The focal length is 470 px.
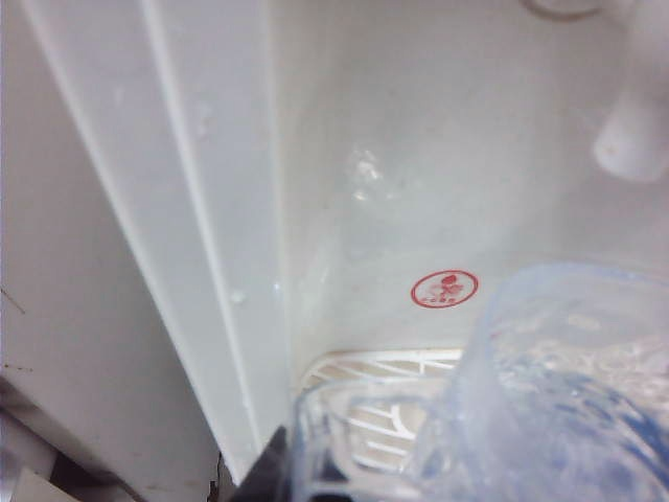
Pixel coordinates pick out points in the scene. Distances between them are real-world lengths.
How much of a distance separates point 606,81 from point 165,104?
0.345ft

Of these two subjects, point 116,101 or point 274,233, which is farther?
point 274,233

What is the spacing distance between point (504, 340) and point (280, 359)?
108 mm

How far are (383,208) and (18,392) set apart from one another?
197 millimetres

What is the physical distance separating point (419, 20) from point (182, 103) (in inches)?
2.32

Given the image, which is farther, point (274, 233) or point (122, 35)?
point (274, 233)

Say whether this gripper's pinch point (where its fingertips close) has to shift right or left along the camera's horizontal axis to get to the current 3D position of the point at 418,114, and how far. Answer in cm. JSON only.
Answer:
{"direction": "right", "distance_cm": 2.9}

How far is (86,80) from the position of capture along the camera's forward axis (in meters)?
0.07

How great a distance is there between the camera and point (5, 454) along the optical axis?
0.740ft

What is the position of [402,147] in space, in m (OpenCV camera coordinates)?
(0.017, -0.029, 0.132)

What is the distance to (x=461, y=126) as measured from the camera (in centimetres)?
12.8

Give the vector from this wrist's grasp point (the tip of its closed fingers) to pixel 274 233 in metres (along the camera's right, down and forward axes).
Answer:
(-0.006, -0.042, 0.007)

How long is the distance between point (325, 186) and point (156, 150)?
6.3cm

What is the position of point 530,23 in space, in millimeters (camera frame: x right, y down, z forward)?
(42, -52, 108)

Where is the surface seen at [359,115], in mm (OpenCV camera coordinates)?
(4, -35, 123)

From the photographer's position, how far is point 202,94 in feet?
0.25

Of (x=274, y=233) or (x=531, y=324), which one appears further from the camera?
(x=531, y=324)

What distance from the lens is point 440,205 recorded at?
15.0cm

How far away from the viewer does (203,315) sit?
0.12 meters

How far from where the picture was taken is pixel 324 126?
0.402ft

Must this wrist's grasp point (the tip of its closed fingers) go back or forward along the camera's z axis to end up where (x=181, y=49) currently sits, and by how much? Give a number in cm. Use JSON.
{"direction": "back", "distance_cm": 2.6}

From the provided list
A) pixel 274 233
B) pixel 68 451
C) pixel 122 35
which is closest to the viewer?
pixel 122 35

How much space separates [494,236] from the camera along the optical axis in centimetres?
16.2

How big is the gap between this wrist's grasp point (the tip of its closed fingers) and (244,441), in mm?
108

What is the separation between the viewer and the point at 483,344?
208 mm

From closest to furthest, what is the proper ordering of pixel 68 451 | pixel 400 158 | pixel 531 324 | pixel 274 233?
pixel 274 233, pixel 400 158, pixel 531 324, pixel 68 451
